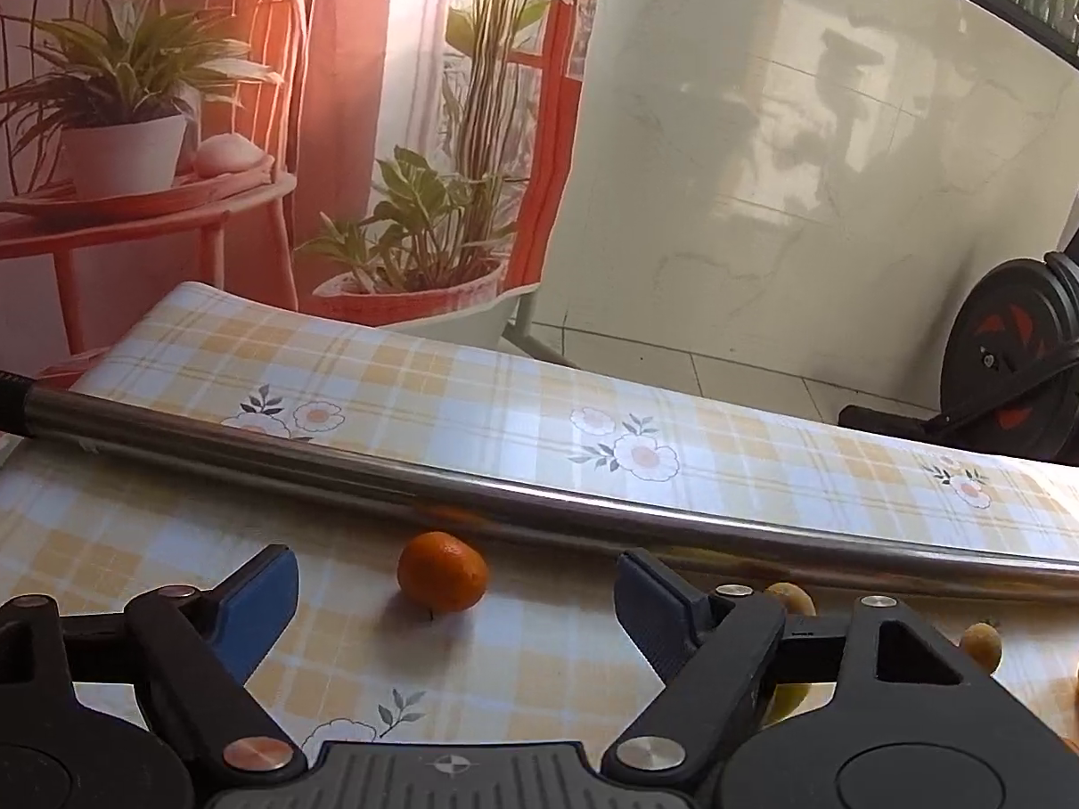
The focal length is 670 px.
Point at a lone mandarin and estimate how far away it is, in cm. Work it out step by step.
Pixel: (443, 571)
Endpoints: (401, 554), (482, 597)
Size in pixels = sqrt((482 - 401)^2 + (597 - 554)^2) = 92 px
Actual size: about 3.7 cm
Distance from the camera = focal length * actual size / size in pixels = 670 * 3.7 / 92 = 26.9 cm
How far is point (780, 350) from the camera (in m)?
1.401
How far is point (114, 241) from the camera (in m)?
0.667
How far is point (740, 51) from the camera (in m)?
1.047
